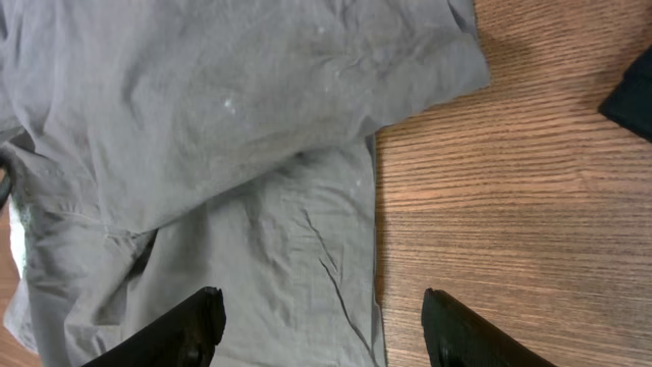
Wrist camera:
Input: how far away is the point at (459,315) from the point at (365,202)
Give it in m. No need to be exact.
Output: I get 0.12 m.
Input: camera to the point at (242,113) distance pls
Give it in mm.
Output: Approximately 223 mm.
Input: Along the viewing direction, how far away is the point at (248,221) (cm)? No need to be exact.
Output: 23 cm from the camera.
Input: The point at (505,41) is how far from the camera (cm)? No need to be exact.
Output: Estimated at 15 cm.
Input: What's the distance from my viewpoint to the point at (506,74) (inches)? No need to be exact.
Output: The camera is 6 in from the point at (506,74).
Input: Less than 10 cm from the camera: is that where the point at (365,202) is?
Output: No
